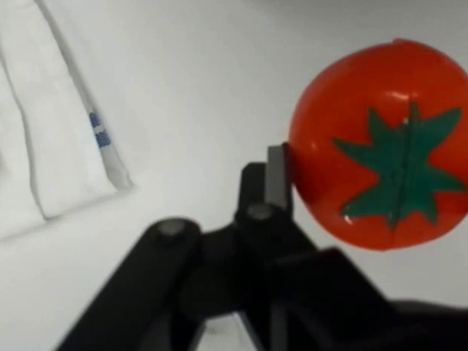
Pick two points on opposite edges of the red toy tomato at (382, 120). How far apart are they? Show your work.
Actual size ≈ 5.6 cm
Edges: (362, 50), (419, 244)
Size in pixels = √((419 - 362)² + (244 - 50)²) = 202 px
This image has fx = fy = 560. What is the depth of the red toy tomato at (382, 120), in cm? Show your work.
Depth = focal length · actual size / size in pixels = 560 · 5.6 / 202 = 15.5 cm
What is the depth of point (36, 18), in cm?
31.9
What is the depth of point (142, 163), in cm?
36.2
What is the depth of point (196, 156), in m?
0.358
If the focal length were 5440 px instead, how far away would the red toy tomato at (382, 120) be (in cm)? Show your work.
Depth = focal length · actual size / size in pixels = 5440 · 5.6 / 202 = 150.8 cm
